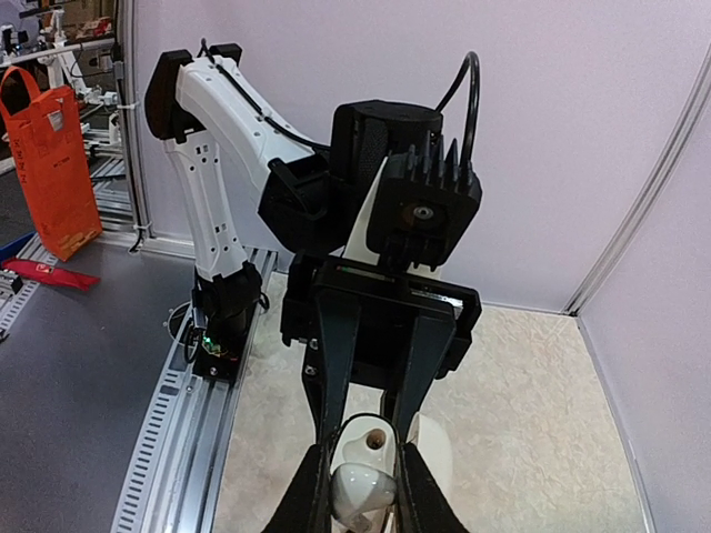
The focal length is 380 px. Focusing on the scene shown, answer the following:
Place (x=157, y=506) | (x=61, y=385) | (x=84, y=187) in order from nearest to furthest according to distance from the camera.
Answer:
(x=157, y=506) → (x=61, y=385) → (x=84, y=187)

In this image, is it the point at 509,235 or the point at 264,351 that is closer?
the point at 264,351

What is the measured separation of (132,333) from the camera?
21.68 inches

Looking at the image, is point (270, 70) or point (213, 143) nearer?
point (213, 143)

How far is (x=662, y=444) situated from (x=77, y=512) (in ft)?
3.078

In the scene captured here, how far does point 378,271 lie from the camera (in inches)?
7.52

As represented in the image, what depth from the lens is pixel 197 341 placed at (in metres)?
0.554

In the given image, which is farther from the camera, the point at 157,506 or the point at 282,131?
the point at 157,506

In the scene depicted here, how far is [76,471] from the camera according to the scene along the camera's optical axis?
0.361 meters

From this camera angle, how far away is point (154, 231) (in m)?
0.727

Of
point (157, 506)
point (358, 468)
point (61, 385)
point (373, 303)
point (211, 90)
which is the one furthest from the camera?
point (61, 385)

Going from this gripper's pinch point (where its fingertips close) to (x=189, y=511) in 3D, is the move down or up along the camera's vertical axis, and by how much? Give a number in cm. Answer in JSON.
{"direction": "down", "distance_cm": 25.7}

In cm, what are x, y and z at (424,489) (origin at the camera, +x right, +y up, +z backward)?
(1.4, -4.6, -6.8)

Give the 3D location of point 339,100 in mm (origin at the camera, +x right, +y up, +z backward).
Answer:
(-28, 262, -566)

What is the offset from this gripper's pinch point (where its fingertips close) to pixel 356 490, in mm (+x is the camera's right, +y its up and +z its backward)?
(-1, -3, 11)

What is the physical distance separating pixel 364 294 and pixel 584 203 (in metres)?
0.692

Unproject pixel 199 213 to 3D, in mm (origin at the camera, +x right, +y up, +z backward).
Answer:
(-198, 64, -446)

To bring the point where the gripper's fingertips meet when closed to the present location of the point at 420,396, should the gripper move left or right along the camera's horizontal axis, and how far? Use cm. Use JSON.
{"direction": "right", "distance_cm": 2.5}

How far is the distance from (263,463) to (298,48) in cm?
60.2

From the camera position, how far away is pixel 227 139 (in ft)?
1.070

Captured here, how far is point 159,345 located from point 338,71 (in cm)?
52.0

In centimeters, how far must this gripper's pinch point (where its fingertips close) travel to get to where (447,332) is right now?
8.6

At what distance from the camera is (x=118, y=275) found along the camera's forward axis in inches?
24.96

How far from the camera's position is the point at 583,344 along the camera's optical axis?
2.432 feet

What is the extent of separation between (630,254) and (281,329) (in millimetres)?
799

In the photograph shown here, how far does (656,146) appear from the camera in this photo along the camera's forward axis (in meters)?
0.572

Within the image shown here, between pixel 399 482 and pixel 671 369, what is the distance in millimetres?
731
